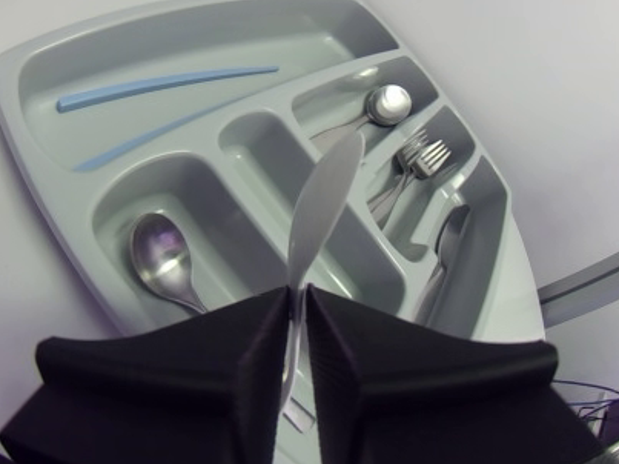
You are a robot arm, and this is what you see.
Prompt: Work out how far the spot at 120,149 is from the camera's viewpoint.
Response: ~15.7 centimeters.

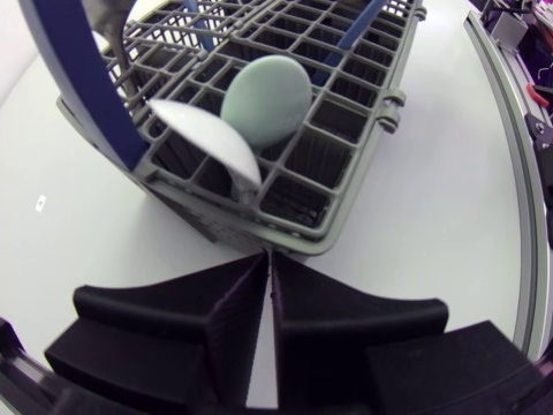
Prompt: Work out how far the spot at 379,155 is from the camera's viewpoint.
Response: ~21.1 centimeters.

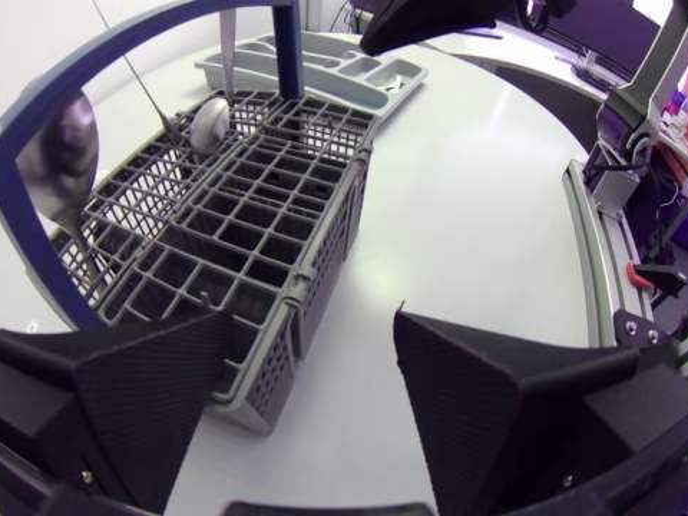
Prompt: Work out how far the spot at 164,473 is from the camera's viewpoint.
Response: ~5.6 centimeters.

